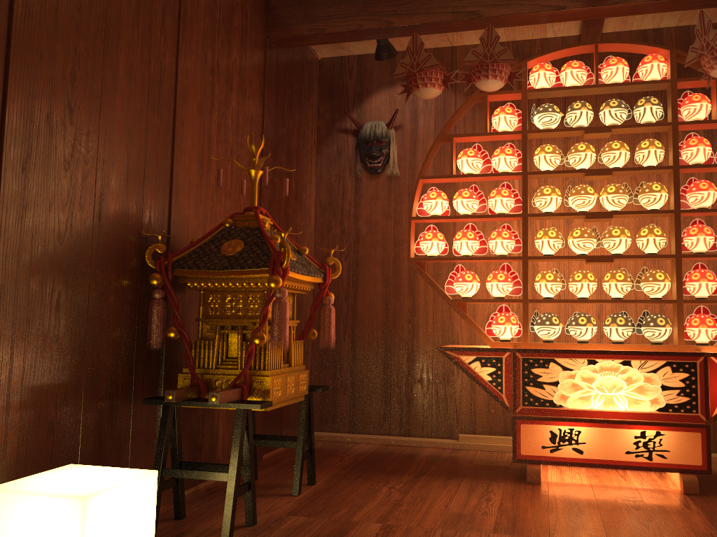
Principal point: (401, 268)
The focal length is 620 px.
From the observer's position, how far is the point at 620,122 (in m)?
3.16

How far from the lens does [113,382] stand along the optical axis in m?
2.18

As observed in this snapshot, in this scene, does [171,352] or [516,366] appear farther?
[516,366]

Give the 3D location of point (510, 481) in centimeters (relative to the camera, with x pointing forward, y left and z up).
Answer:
(291, -51, -100)

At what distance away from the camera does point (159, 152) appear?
8.06 feet

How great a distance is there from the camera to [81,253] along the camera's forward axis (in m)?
2.04

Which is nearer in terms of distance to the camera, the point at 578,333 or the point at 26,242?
the point at 26,242

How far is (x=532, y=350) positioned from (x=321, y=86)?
7.70 ft

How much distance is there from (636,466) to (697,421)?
34cm

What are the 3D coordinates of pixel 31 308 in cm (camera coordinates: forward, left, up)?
(184, 110, -12)

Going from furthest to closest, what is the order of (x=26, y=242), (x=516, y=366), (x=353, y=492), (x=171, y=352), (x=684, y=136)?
(x=684, y=136) → (x=516, y=366) → (x=353, y=492) → (x=171, y=352) → (x=26, y=242)

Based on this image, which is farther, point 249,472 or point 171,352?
point 171,352

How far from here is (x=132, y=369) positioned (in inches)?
90.0

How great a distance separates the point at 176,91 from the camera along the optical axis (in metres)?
2.56

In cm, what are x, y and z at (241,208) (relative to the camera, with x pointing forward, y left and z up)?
(312, 81, 31)

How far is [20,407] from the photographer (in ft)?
5.86

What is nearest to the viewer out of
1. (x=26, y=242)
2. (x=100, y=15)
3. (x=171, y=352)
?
(x=26, y=242)

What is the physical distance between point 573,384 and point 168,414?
1799 millimetres

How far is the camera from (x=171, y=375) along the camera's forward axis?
2.50m

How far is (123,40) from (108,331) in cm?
105

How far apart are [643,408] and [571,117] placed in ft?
4.87

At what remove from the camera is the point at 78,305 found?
202 cm

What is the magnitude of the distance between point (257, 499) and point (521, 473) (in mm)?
1306
